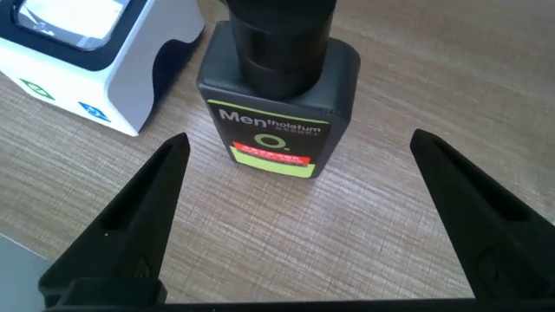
Between the spot at <370, 104> and the spot at <532, 236>, the nearer to the camera turns out to be the spot at <532, 236>.
Measured from the camera, the spot at <330, 142> is 12.9 centimetres away.
The camera sees the spot at <187, 234> at a depth of 18.6 centimetres.
Along the camera's viewing axis, the spot at <193, 137> is 20.9 centimetres out.
From the lens, the spot at <189, 174> is about 20.0 centimetres away.
